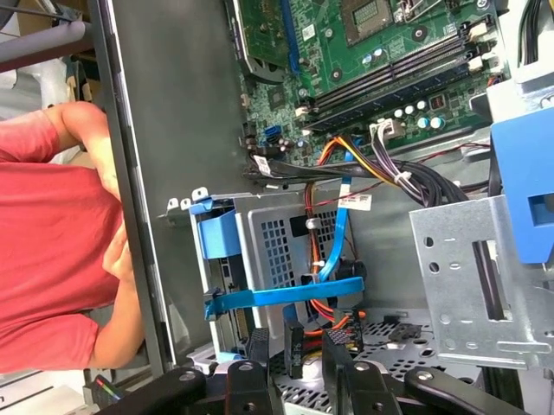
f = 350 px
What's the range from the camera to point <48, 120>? 728 millimeters
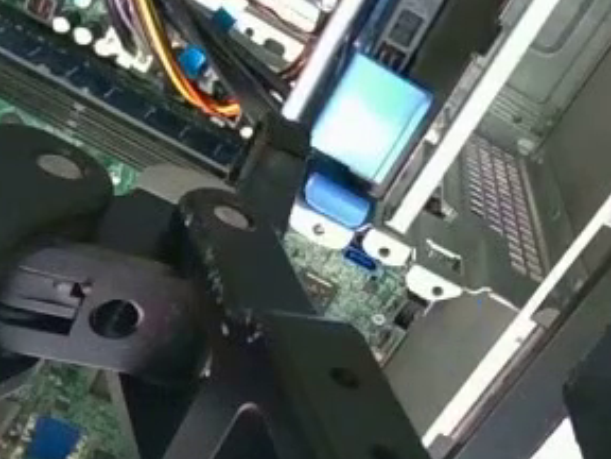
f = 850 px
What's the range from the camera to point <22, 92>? 365 millimeters
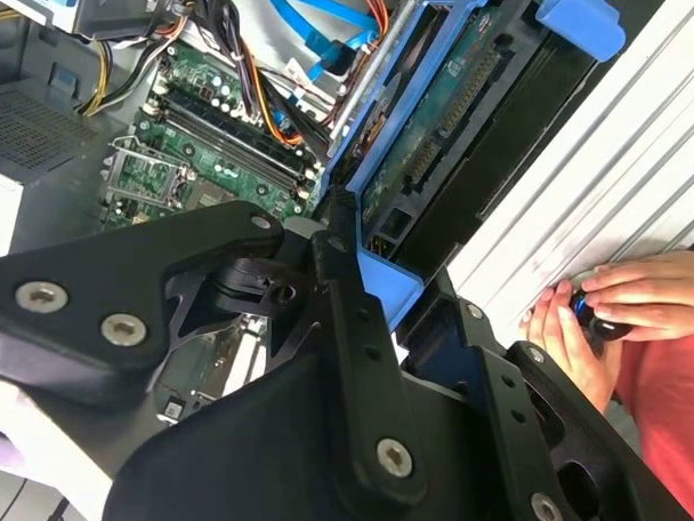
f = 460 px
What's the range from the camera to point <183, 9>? 336 millimeters
